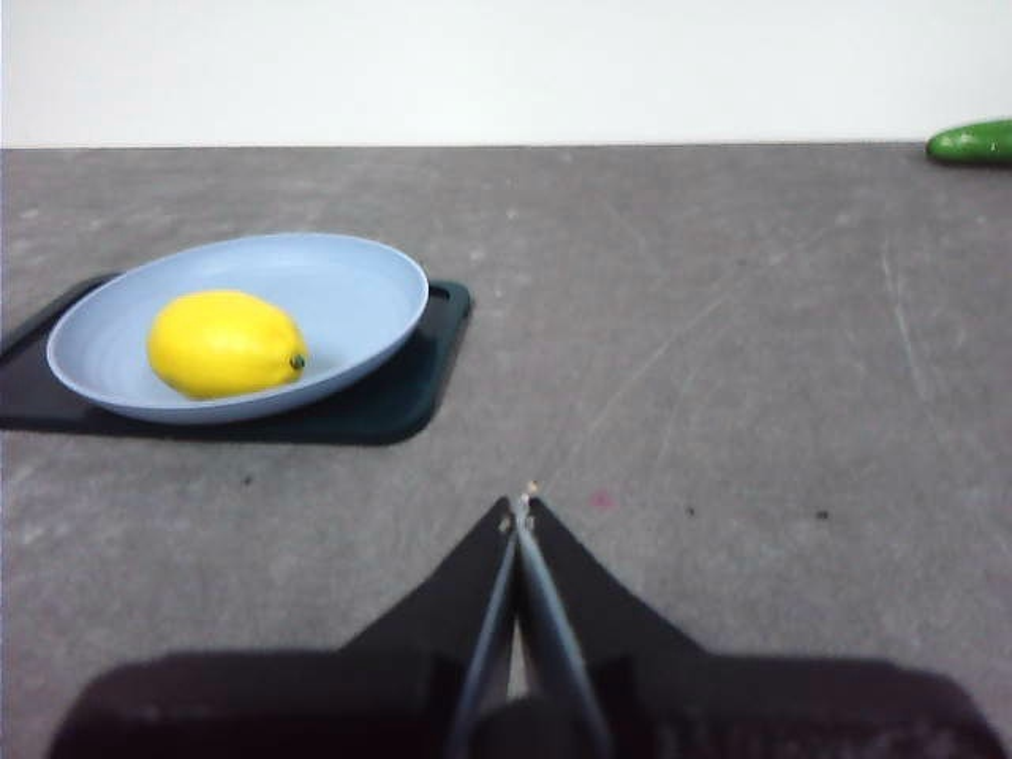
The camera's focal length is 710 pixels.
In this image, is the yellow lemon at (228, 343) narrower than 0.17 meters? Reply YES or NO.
YES.
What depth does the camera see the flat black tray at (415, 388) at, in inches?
14.7 inches.
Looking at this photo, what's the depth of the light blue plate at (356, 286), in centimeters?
45.0 centimeters.
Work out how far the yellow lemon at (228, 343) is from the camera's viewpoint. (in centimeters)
32.8 centimeters.
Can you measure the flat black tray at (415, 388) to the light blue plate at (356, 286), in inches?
4.4 inches.
